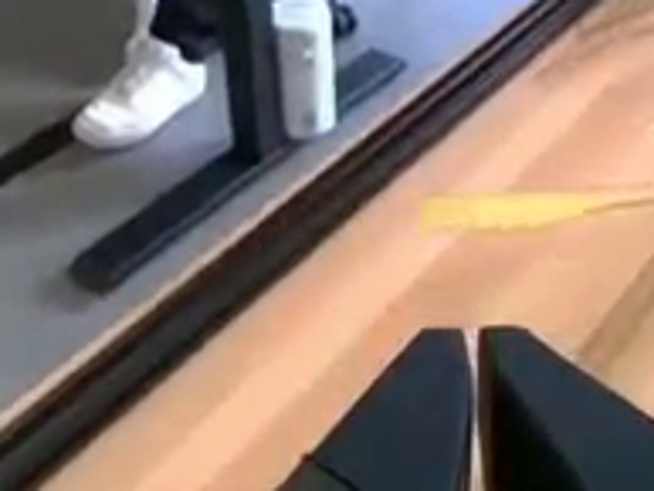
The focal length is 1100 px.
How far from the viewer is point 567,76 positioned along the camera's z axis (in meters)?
0.641

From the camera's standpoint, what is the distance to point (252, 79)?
1.641 metres

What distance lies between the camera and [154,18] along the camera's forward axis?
187.9cm

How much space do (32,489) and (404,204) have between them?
0.745 ft

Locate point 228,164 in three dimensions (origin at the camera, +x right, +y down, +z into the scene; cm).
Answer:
(-15.7, -13.3, 177.8)

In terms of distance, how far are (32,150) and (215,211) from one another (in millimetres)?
382

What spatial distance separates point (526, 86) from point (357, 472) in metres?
0.582

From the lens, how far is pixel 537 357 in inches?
3.84

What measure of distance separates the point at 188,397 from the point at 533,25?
1.104 feet

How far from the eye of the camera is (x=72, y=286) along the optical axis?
1.603 m

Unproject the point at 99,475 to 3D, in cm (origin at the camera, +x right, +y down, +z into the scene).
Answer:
(-9.0, 9.1, 44.6)

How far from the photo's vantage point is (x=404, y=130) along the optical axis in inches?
23.52

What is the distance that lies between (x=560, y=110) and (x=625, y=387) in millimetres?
208

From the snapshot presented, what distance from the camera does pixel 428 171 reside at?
58.1 cm

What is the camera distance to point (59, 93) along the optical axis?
201.4 cm

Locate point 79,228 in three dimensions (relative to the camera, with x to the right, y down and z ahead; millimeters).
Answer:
(-377, -28, 1700)

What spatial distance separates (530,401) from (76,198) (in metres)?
1.728

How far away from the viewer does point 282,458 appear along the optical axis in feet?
1.458
